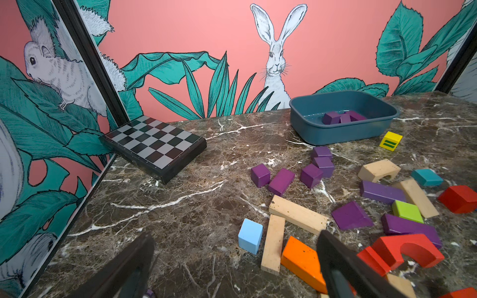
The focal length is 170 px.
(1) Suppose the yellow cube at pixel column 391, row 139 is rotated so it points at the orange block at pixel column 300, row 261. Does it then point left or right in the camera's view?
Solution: Left.
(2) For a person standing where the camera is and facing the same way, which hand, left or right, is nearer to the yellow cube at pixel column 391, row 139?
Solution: Right.
